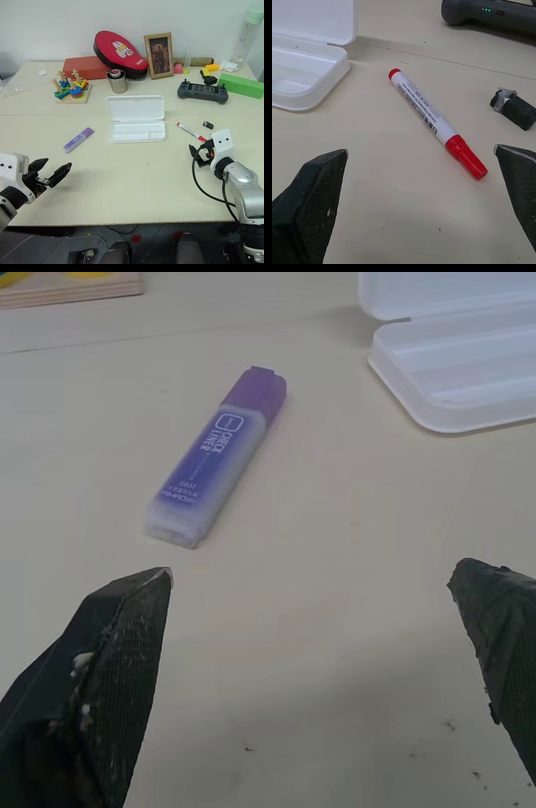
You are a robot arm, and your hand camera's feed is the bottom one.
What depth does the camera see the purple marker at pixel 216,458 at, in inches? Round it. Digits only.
8

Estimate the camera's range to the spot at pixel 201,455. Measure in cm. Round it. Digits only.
20

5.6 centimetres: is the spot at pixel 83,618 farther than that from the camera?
yep

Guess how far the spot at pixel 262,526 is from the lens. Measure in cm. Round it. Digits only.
20

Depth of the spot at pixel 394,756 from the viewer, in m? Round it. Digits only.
0.12

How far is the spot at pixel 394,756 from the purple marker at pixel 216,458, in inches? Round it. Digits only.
5

